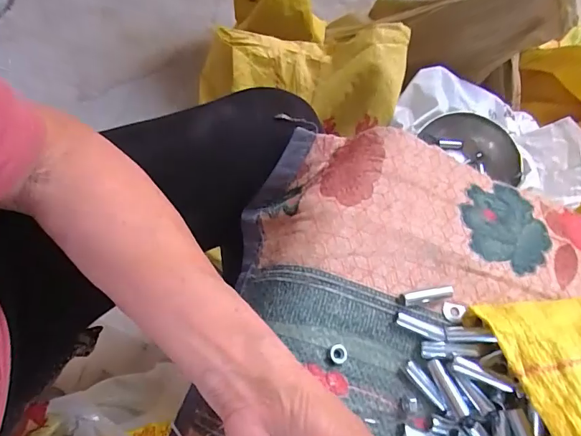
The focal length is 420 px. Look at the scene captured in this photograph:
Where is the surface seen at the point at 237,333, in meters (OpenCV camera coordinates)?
(-0.033, 0.072, 0.259)

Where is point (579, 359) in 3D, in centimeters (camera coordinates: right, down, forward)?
(19.0, 9.3, 27.3)

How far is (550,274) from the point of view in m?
0.363

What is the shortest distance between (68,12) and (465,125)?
2.722ft

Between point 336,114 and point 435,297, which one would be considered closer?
point 435,297

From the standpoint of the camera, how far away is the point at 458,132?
0.602 metres

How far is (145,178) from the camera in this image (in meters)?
0.295

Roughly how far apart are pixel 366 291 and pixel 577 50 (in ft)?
2.615

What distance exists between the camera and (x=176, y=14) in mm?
1018

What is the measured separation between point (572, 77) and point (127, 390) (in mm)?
1001

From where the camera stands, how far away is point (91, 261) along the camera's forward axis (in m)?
0.281

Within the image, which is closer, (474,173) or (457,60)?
(474,173)

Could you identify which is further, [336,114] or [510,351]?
[336,114]

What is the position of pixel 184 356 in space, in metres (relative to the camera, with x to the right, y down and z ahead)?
(-0.066, 0.087, 0.262)

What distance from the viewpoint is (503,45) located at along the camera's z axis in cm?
65.8

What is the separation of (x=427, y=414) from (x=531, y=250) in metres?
0.172

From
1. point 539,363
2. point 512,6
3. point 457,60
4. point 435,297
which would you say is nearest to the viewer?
point 539,363

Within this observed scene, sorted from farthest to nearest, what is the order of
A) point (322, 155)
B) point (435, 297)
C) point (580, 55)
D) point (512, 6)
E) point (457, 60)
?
point (580, 55) → point (457, 60) → point (512, 6) → point (322, 155) → point (435, 297)

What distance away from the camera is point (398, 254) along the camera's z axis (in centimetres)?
34.2

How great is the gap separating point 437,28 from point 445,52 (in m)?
0.042

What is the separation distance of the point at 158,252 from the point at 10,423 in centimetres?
27.3

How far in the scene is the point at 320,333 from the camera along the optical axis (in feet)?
1.033

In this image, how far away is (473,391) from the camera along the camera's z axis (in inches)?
11.88
